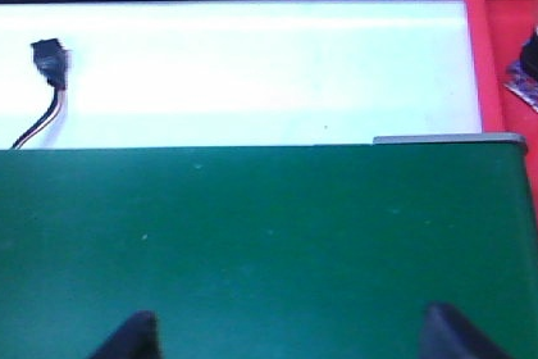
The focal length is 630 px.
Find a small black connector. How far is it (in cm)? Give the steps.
Position in the image: (50, 59)
Endpoints: (36, 67), (67, 63)
Size in the image = sqrt((67 - 36)^2 + (67 - 63)^2) = 31 px
Real size ≈ 2.1 cm
Distance = focal length * real size / size in the image = 630 * 2.1 / 31 = 42.7 cm
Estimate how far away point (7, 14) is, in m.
0.49
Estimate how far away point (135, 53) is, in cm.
46.5
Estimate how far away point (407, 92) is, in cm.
43.0
